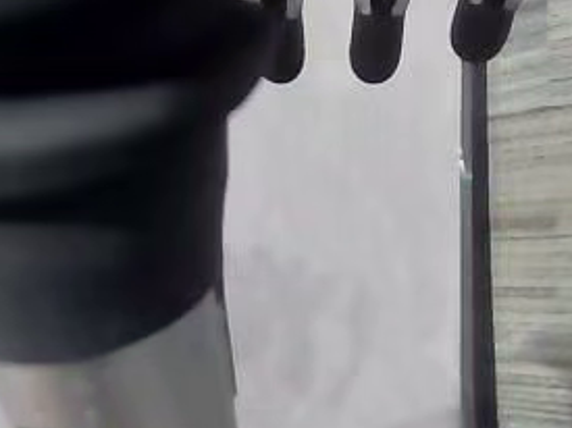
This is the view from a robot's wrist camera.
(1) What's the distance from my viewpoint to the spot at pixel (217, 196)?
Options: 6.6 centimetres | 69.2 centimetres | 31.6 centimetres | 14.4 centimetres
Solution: 6.6 centimetres
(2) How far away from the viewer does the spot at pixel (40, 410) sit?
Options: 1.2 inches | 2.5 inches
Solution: 2.5 inches
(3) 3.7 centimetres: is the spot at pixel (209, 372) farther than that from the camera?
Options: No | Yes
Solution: Yes
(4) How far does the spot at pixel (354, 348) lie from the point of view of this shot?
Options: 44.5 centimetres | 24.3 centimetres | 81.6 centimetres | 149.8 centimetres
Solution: 44.5 centimetres
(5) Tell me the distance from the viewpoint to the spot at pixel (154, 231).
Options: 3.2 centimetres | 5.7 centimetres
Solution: 5.7 centimetres
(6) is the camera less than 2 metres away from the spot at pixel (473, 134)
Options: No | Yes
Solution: Yes
